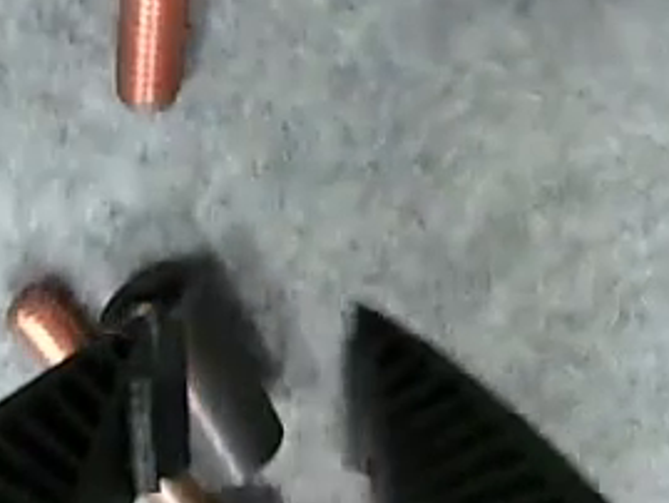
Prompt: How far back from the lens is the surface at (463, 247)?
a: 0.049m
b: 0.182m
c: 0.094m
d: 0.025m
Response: b

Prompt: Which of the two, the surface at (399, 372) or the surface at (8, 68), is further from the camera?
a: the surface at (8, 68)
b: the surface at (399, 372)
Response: a

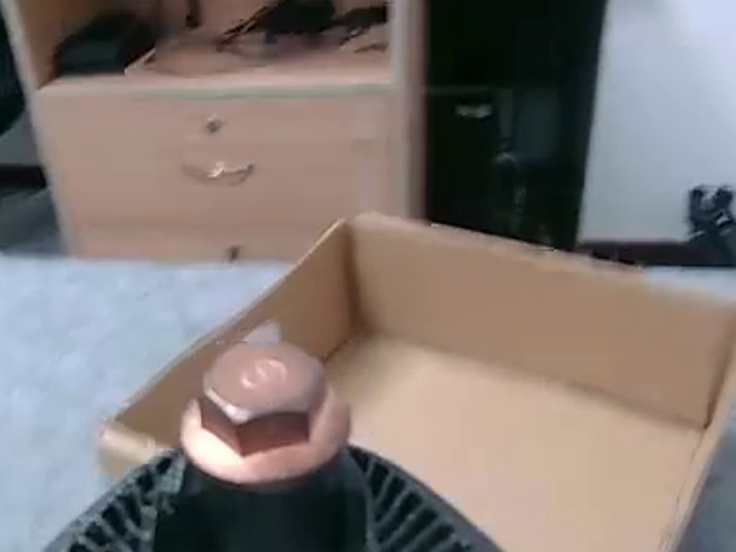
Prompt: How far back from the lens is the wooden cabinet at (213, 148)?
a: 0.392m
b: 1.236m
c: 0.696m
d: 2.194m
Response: b

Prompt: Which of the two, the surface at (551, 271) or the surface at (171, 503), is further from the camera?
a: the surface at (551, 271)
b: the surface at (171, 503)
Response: a

